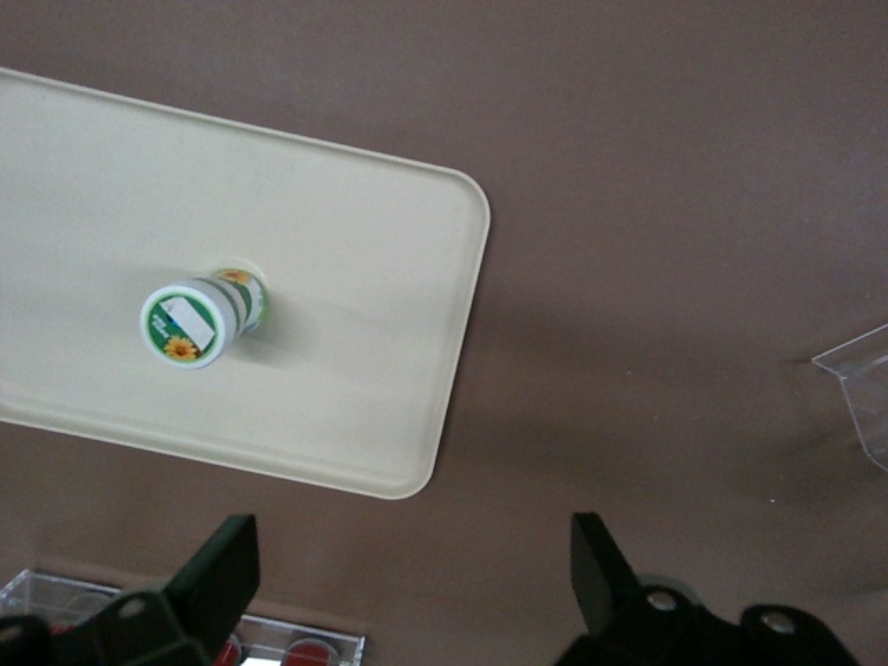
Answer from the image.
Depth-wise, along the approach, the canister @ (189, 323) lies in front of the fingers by 180 mm.
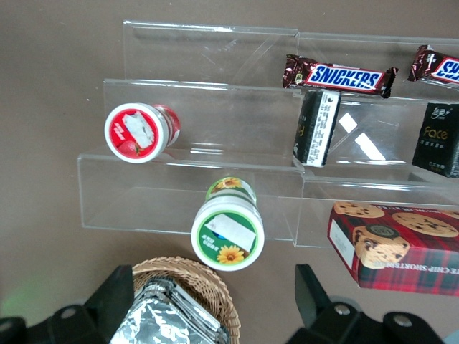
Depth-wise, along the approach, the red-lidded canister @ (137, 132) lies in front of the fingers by 104 mm.
